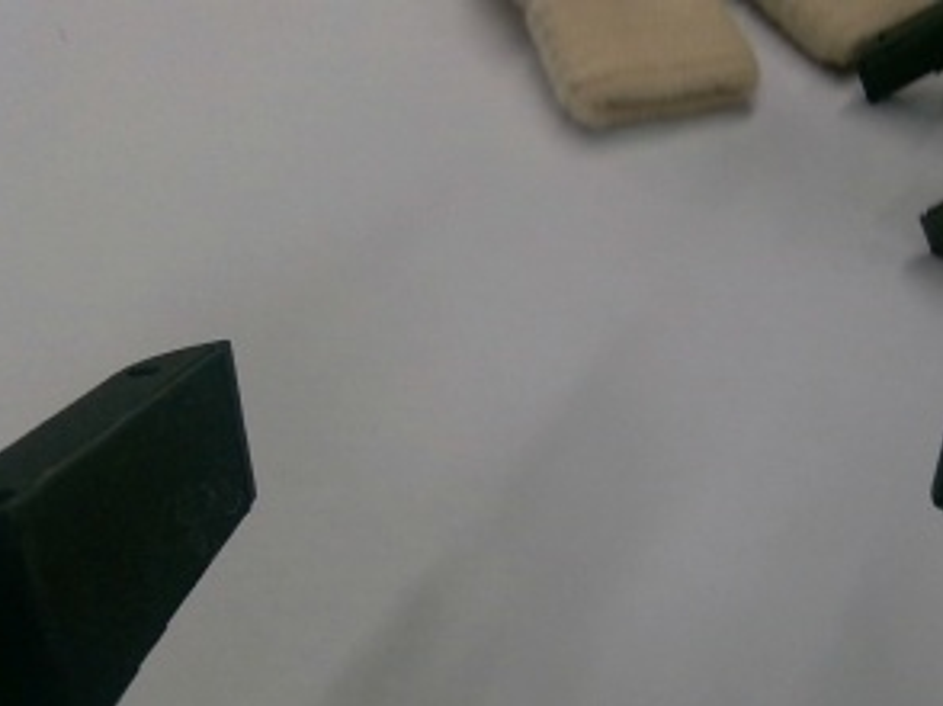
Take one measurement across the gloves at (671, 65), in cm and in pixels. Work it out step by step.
True span ≈ 7.3 cm
Opposite edges: (540, 65), (755, 65)
Span in the image = 755 - 540 = 215 px
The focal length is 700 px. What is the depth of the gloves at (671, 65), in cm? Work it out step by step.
Distance from the camera = focal length · true span / span in the image = 700 · 7.3 / 215 = 23.8 cm
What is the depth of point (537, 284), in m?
0.199
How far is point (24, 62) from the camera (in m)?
0.227
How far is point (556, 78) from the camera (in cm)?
22.6
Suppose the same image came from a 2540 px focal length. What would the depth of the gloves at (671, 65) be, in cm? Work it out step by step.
Distance from the camera = focal length · true span / span in the image = 2540 · 7.3 / 215 = 86.2 cm
